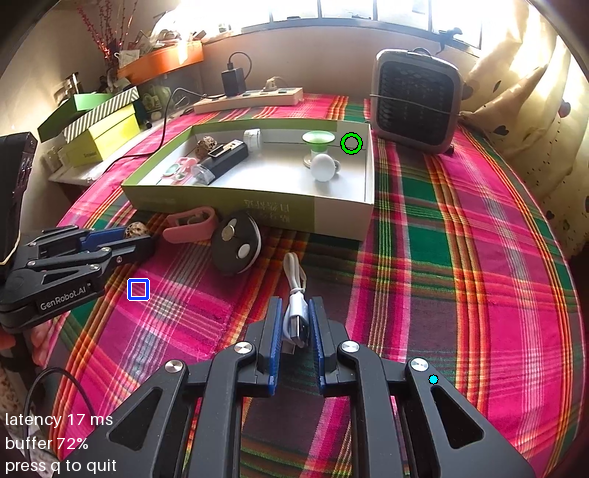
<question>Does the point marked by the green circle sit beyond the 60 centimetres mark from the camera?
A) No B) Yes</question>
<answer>A</answer>
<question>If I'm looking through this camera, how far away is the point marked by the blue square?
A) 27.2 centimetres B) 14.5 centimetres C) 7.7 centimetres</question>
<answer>B</answer>
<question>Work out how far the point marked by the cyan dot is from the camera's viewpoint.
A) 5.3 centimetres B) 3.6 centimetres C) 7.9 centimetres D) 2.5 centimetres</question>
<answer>A</answer>
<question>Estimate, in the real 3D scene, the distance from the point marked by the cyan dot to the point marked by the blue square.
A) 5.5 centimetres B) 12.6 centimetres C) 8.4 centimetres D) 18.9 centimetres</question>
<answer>D</answer>
